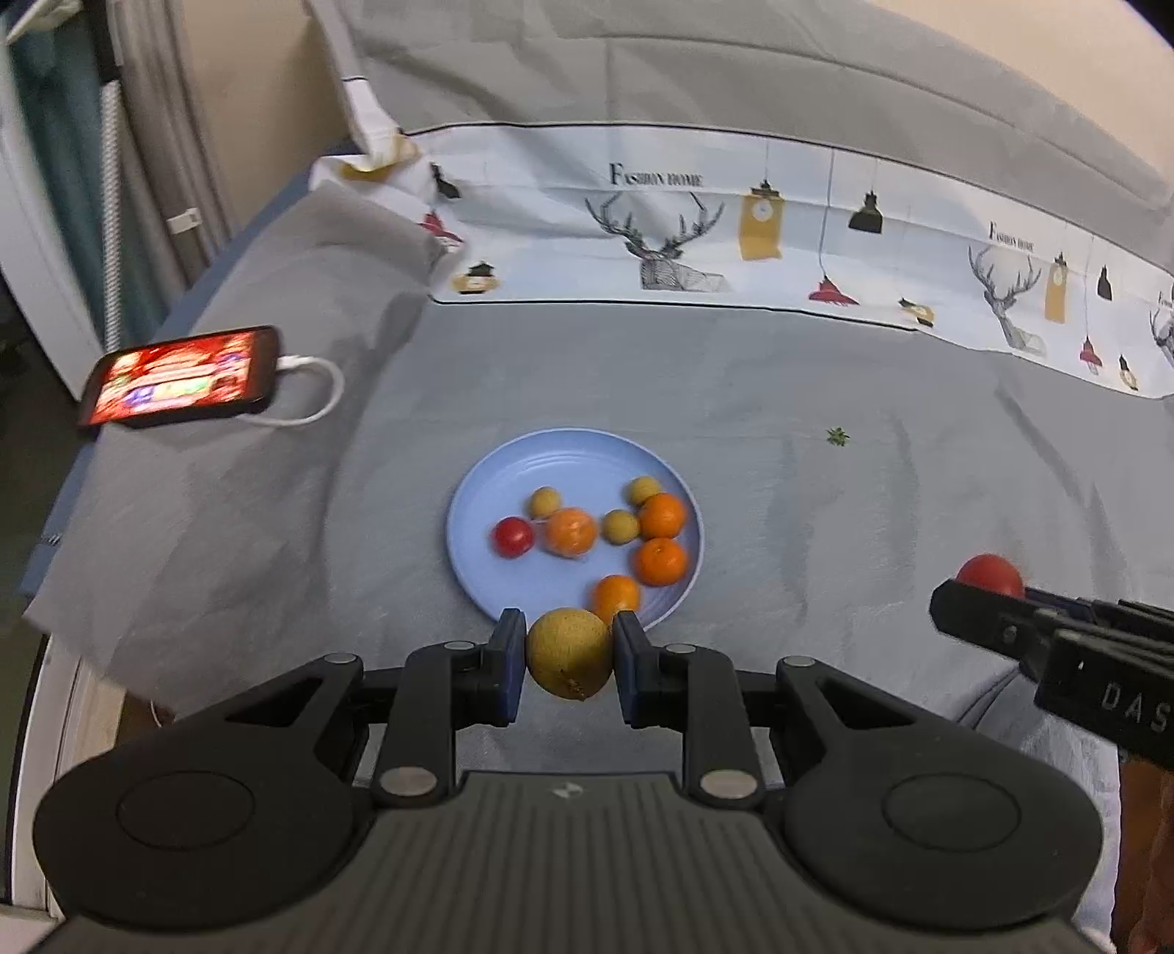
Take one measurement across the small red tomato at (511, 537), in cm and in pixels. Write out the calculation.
Actual span ≈ 3.4 cm
Endpoints: (494, 549), (530, 525)
Span in pixels = √((530 − 494)² + (549 − 525)²) = 43 px
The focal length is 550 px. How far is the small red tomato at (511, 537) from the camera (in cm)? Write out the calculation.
Distance from the camera = focal length × actual span ÷ span in pixels = 550 × 3.4 ÷ 43 = 43.5 cm
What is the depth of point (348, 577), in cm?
39.0
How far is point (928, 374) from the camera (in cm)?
58.4
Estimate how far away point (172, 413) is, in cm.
28.2
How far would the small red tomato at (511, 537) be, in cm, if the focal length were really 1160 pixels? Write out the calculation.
Distance from the camera = focal length × actual span ÷ span in pixels = 1160 × 3.4 ÷ 43 = 91.7 cm
